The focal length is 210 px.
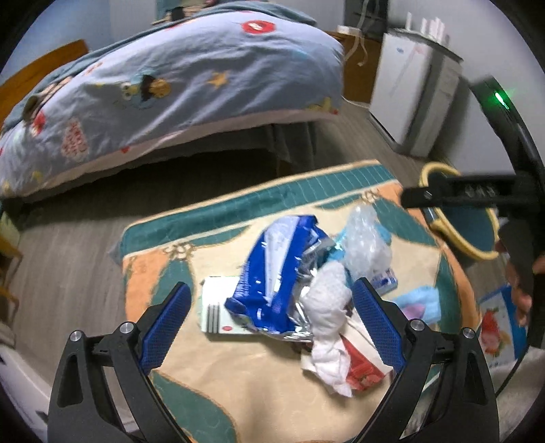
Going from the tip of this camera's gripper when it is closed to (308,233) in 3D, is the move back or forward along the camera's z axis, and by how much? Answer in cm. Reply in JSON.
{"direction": "forward", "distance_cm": 9.8}

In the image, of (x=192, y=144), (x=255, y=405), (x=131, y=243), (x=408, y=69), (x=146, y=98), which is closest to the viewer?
(x=255, y=405)

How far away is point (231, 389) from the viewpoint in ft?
0.575

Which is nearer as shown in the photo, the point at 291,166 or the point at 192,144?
the point at 192,144

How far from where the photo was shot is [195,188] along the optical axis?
0.663 m

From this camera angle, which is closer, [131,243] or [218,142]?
[131,243]

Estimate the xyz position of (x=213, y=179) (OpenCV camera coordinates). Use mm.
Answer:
(-201, -155, 685)

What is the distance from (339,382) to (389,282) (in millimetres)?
147

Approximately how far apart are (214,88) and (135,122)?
9.33 inches

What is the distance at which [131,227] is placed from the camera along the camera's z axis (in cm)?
29.5

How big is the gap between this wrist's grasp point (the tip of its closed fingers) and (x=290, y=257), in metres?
0.079

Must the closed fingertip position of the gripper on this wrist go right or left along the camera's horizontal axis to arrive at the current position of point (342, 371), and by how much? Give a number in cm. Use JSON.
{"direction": "right", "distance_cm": 6.5}

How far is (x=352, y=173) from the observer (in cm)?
36.9

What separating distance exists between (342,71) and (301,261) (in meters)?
0.422

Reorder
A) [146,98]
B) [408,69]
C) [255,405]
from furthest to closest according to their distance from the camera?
[408,69] > [146,98] > [255,405]

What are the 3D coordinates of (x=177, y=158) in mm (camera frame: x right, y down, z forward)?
(-387, -270, 759)

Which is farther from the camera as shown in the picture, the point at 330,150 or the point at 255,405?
the point at 330,150

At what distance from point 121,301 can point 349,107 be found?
148.2 cm

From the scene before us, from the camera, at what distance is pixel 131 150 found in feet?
1.476

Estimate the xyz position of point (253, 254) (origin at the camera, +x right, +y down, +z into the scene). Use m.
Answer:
(-0.021, 0.033, 0.234)

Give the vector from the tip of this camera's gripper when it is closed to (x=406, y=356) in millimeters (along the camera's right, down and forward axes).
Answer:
(49, 13, -77)

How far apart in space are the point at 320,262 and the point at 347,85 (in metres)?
1.372

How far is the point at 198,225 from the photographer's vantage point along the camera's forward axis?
0.296 meters

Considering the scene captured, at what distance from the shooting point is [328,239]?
0.236m

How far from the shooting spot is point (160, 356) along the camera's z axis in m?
0.067

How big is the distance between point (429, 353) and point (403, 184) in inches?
32.56

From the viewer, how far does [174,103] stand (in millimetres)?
393
